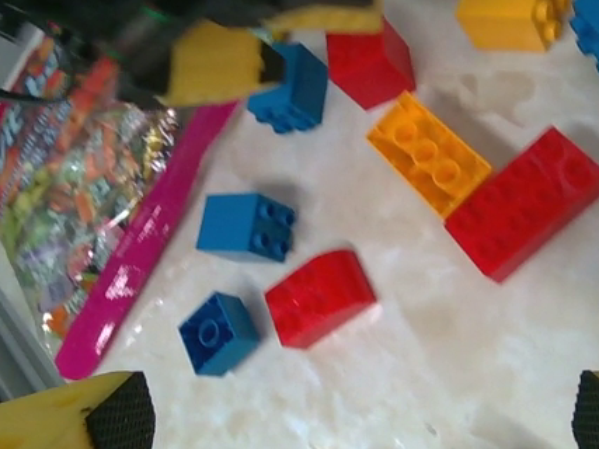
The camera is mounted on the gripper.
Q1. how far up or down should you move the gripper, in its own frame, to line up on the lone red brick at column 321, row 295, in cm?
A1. The up/down move of the end effector in its own frame that lines it up with the lone red brick at column 321, row 295 is 8.7 centimetres down.

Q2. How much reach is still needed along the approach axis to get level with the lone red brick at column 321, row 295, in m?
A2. I'd say 0.148 metres.

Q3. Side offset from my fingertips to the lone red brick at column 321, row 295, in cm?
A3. For the lone red brick at column 321, row 295: 1.9 centimetres to the left.

